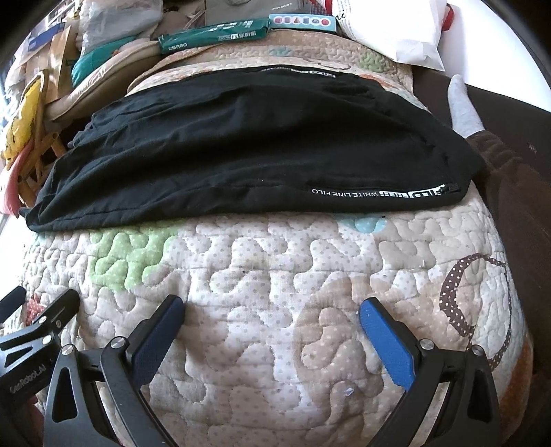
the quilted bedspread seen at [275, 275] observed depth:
4.6 inches
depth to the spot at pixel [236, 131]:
6.3 inches
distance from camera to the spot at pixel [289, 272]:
4.6 inches
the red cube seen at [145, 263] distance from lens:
not in the image
